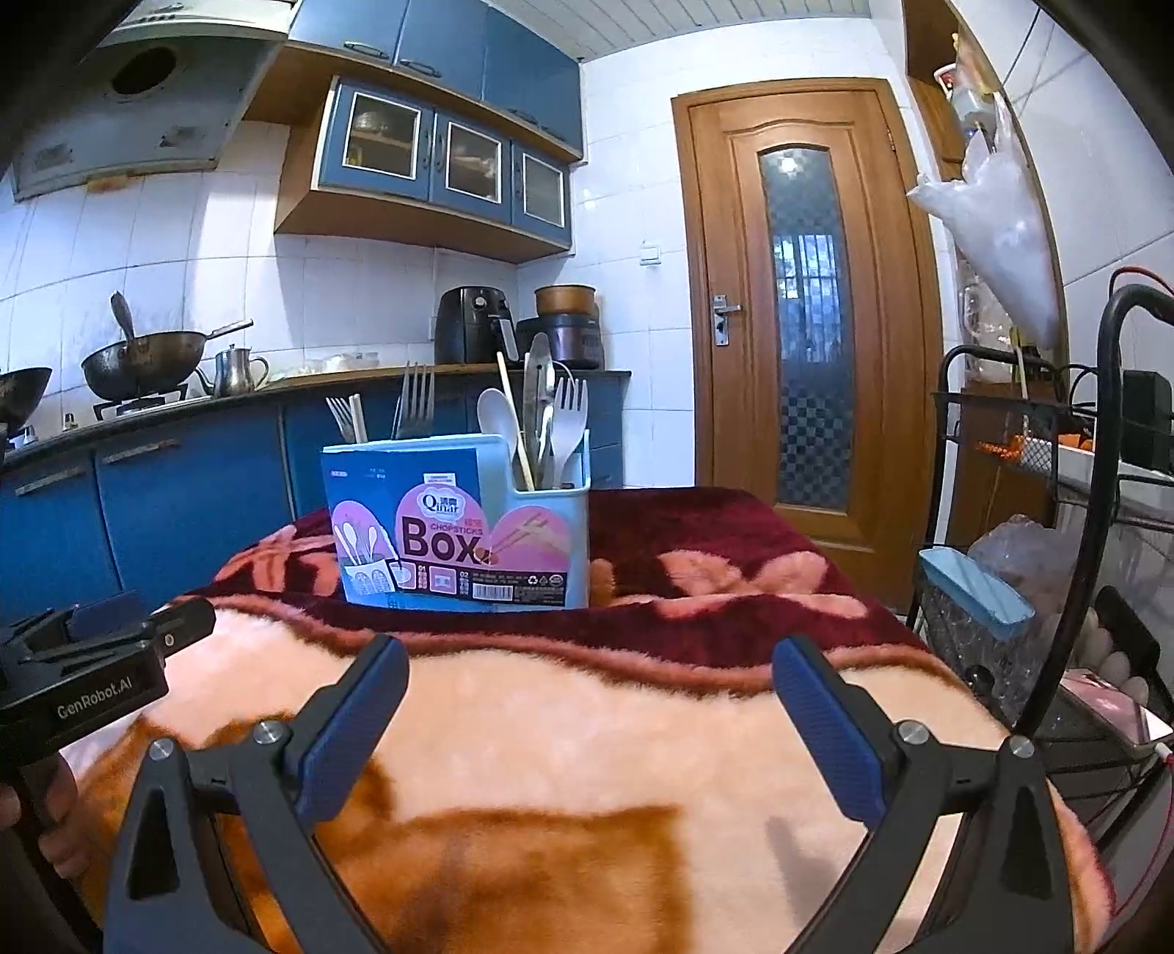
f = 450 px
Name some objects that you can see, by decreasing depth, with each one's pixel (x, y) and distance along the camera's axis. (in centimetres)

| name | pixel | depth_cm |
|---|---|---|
| black air fryer | [473, 323] | 125.6 |
| wooden door | [817, 321] | 123.3 |
| silver kettle | [232, 377] | 84.4 |
| metal fork | [340, 408] | 32.4 |
| table knife | [528, 422] | 32.3 |
| metal fork | [571, 404] | 32.2 |
| metal fork | [414, 414] | 28.0 |
| blue chopsticks box | [442, 523] | 26.8 |

